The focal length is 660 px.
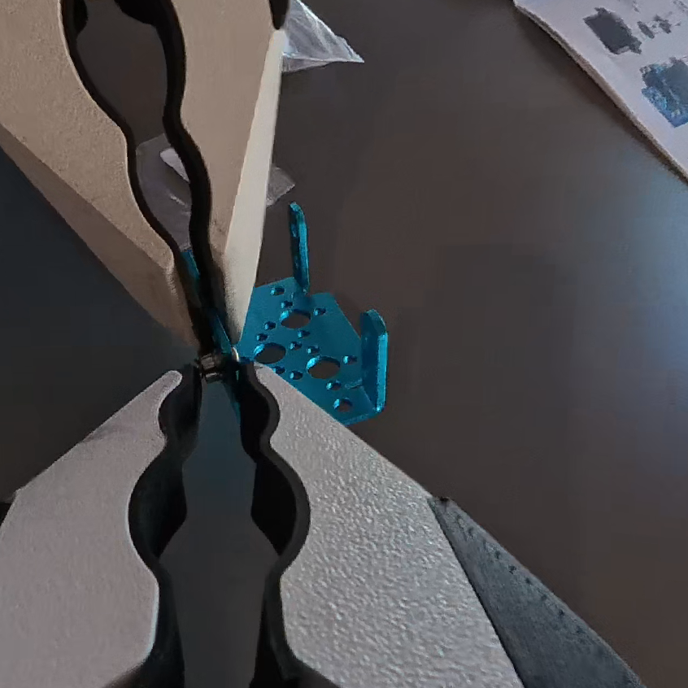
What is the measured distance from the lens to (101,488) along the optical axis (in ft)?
0.296

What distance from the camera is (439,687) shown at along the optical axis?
0.222 feet

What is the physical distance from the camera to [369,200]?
23.8 cm

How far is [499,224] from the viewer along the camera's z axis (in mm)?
256

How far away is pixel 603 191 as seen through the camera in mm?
288

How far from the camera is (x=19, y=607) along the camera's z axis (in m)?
0.069

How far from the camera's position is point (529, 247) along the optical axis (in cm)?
25.5
